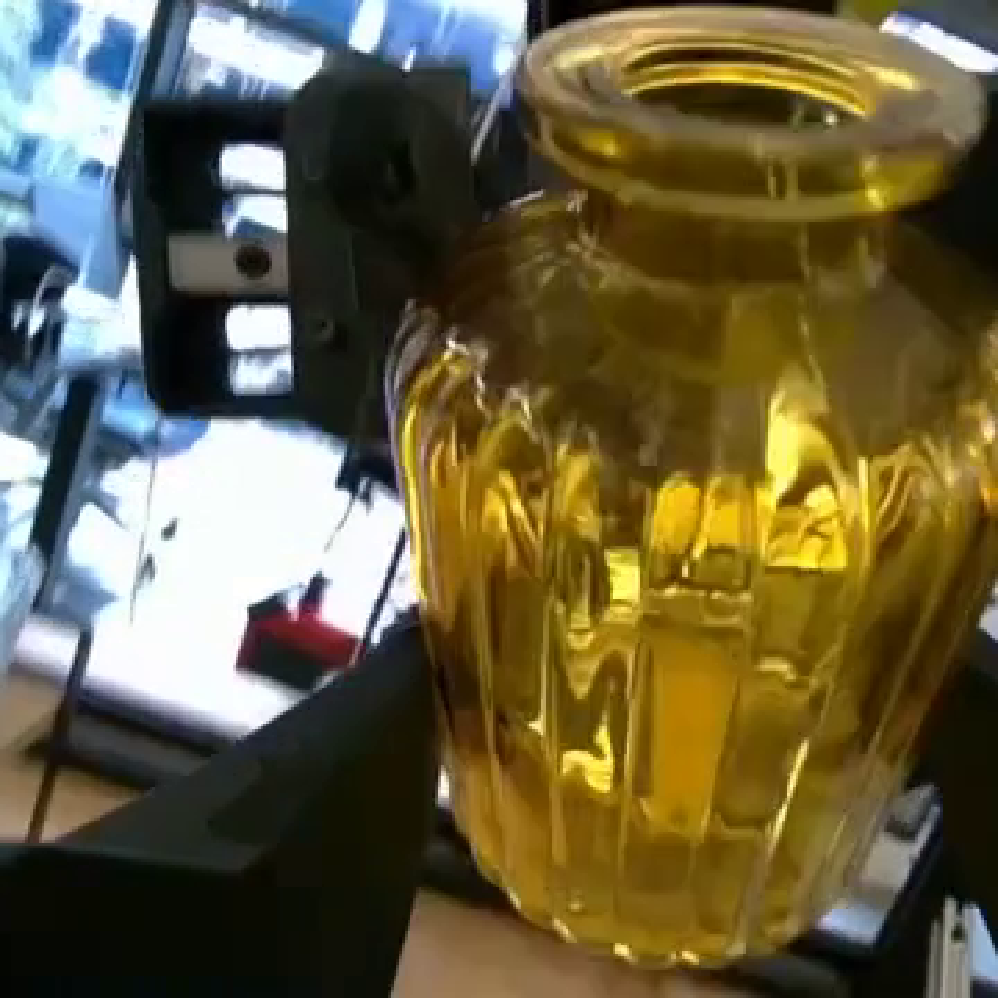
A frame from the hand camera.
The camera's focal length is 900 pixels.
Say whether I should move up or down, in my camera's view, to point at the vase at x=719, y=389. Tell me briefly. Should be up.
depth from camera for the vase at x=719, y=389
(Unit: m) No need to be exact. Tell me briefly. 0.07 m, roughly.
